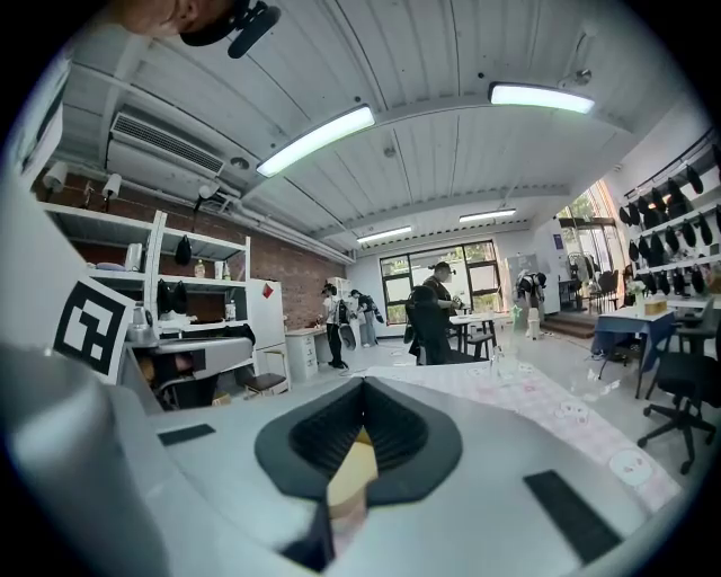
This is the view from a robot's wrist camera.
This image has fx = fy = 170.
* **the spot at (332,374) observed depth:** 269.5 cm
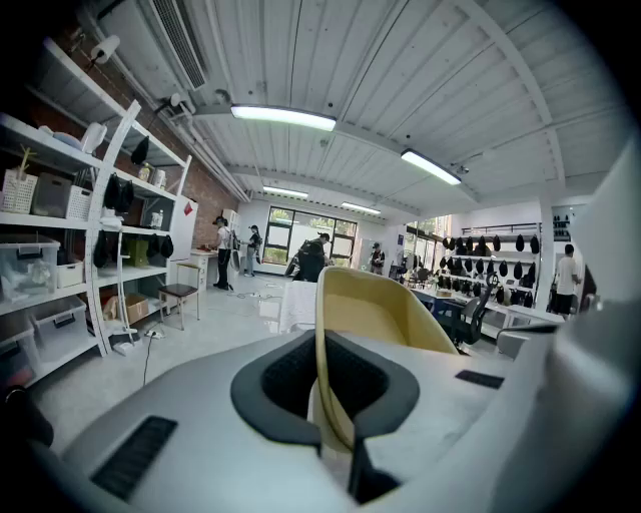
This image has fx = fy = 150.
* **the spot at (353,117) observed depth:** 161.2 cm
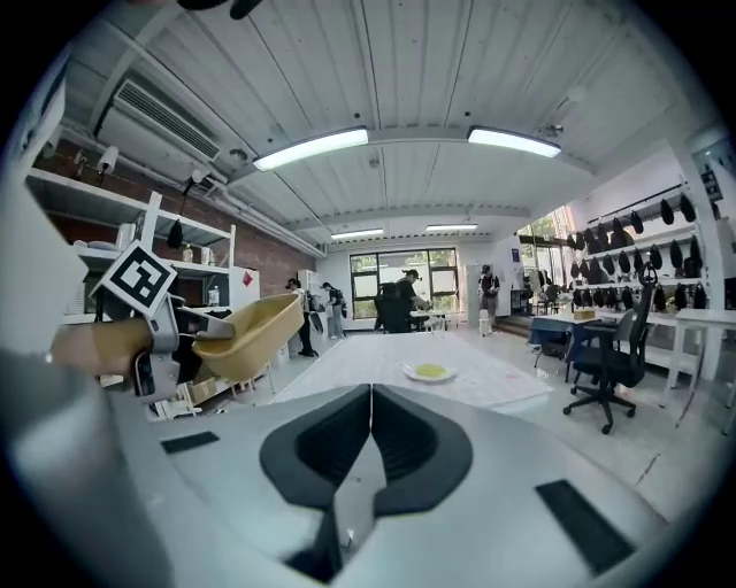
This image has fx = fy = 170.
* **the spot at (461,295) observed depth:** 490.3 cm
